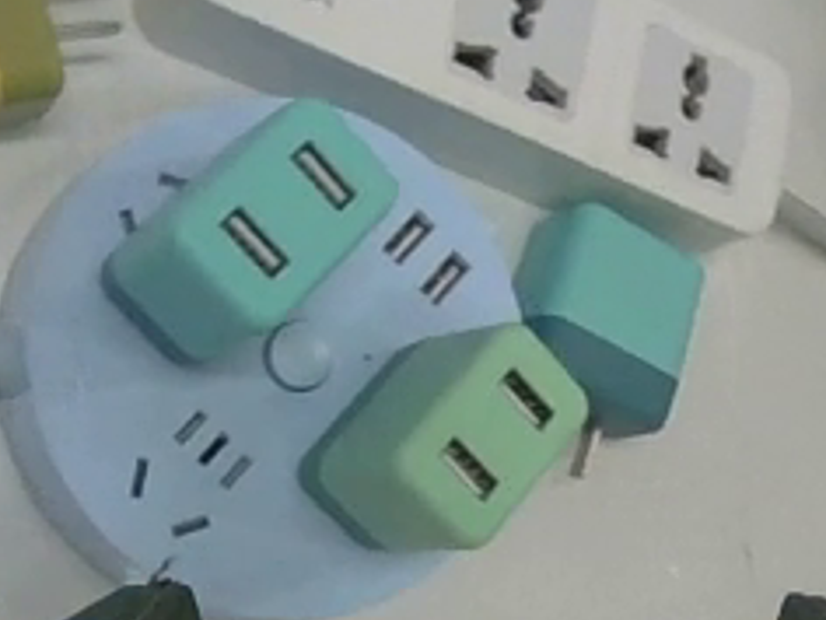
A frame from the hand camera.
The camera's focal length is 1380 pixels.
Were the photo printed and hung upside down on a wall, which of the teal plug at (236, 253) or the round blue socket hub would be seen nearer the ceiling? Answer: the round blue socket hub
If this photo were placed immediately to the right of another photo, would the teal plug be closer to the join than to this photo's outer edge? Answer: yes
Does dragging the round blue socket hub leftward take it away from the middle of the image? Answer: yes
